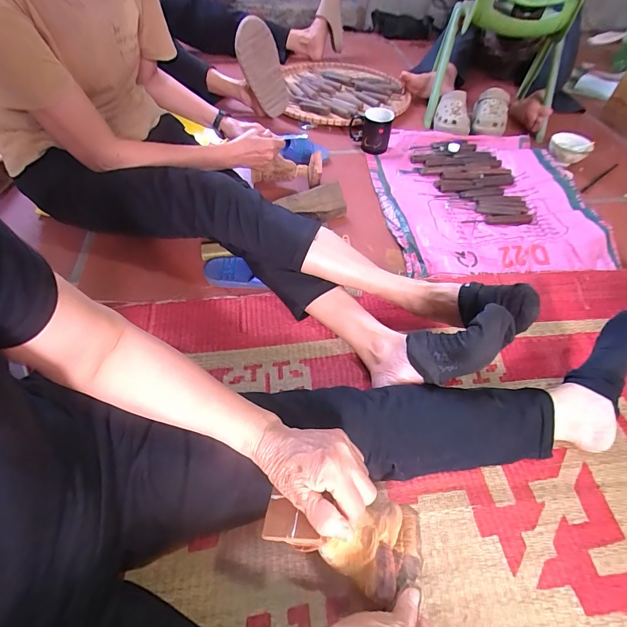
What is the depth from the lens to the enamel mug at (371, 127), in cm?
103.4
